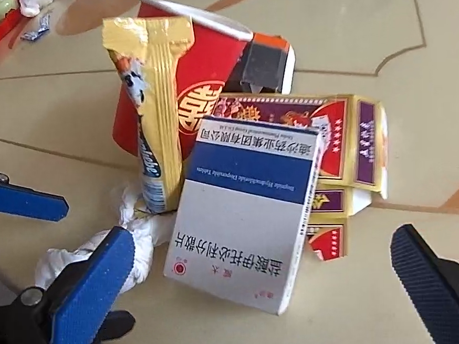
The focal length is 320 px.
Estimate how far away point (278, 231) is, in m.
0.135
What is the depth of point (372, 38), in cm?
24.6
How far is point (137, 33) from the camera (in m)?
0.121
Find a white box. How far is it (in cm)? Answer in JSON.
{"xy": [245, 215], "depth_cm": 14.1}
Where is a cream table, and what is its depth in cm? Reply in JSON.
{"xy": [450, 78], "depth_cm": 20.5}
